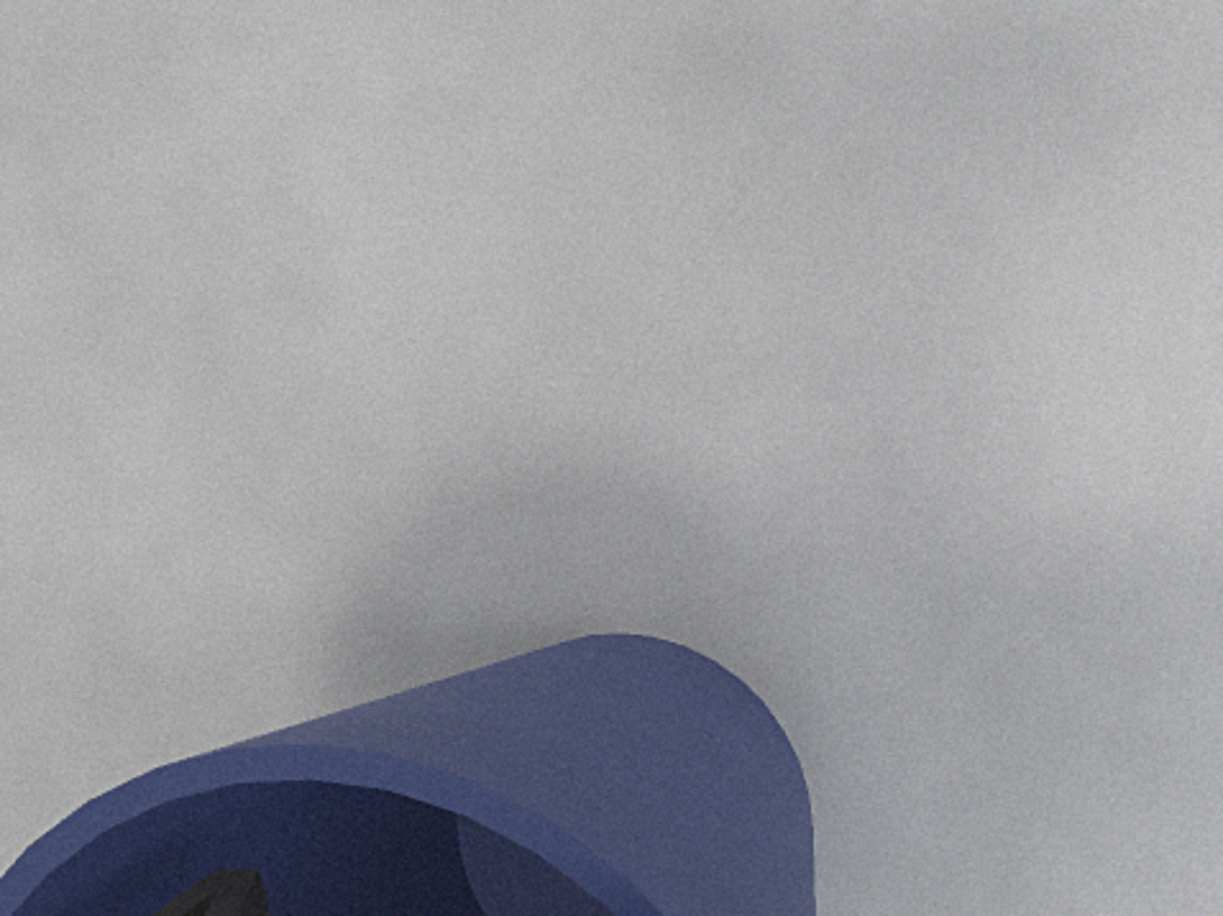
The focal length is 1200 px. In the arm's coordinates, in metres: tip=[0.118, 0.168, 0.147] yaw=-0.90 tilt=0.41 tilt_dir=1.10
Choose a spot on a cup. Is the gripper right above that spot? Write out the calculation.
Cup: pixel (438, 889)
Going straight down, the gripper lands at: (845, 668)
Offset right in the picture ≈ -0.062 m
Offset up in the picture ≈ -0.032 m
Picture right, in the arm's axes = (cos(yaw), sin(yaw)) = (cos(-0.90), sin(-0.90)) = (0.622, -0.783)
Picture up, in the arm's axes = (-sin(yaw), cos(yaw)) = (0.783, 0.622)
Move = offset right * picture right + offset up * picture up = -0.062 * (0.622, -0.783) + (-0.032) * (0.783, 0.622) = (-0.064, 0.029) m
Target = tip + move = (0.118, 0.168) + (-0.064, 0.029) = (0.054, 0.197) m
Length of the move = sqrt((-0.064)^2 + 0.029^2) = 0.070 m
Lined up (within 0.02 m)? 0.070 >= 0.02, so no
